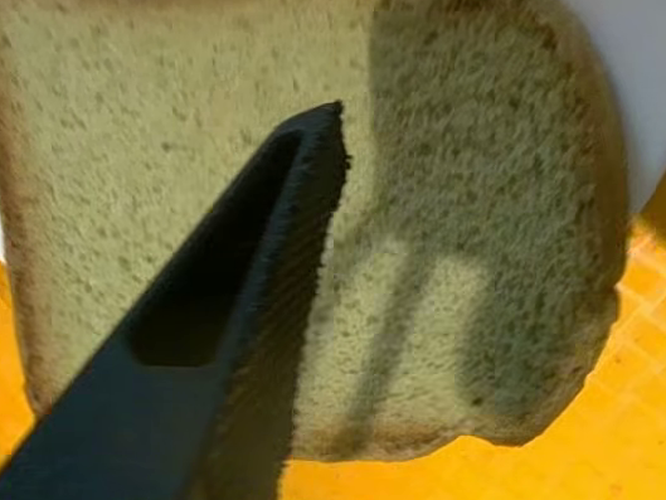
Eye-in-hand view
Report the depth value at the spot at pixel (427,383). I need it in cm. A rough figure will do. about 17 centimetres
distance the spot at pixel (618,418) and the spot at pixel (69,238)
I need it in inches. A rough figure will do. about 5 inches
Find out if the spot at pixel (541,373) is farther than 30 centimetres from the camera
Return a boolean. false
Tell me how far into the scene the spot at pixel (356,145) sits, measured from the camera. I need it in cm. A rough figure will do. about 15 centimetres
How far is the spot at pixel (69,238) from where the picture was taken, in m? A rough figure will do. about 0.20 metres
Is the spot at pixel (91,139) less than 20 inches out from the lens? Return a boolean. true
